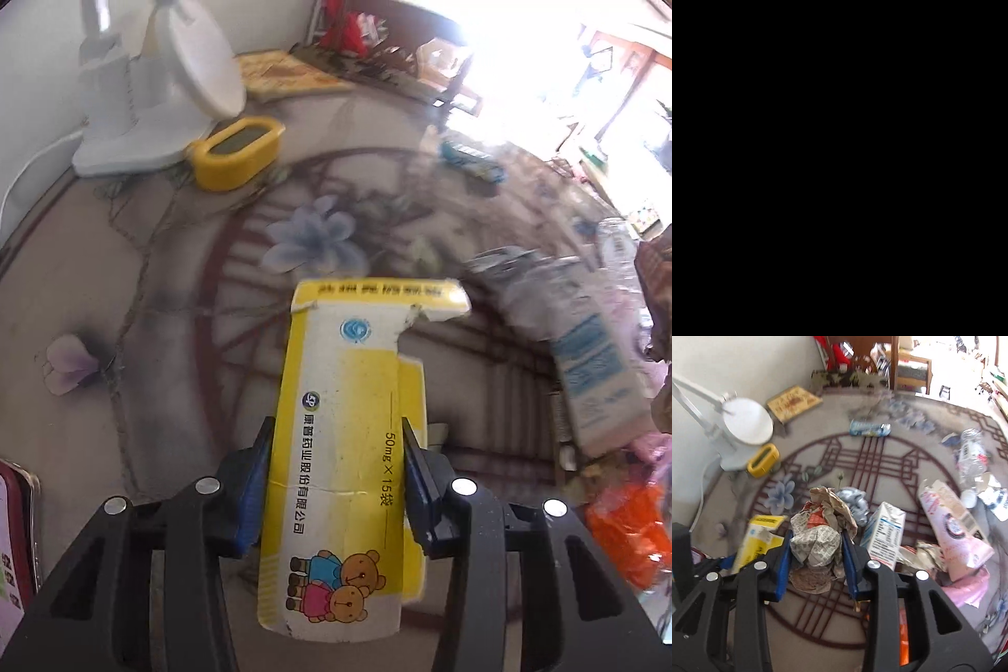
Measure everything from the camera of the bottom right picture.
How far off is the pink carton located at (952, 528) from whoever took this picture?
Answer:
About 16.6 cm.
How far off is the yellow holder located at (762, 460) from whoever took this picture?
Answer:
About 36.8 cm.
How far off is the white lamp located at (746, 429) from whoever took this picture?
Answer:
About 37.8 cm.
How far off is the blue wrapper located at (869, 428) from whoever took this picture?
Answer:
About 33.5 cm.
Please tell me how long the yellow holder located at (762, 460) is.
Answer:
Maybe 8.8 cm.
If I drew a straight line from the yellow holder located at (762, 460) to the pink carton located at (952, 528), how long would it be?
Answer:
Looks like 39.5 cm.
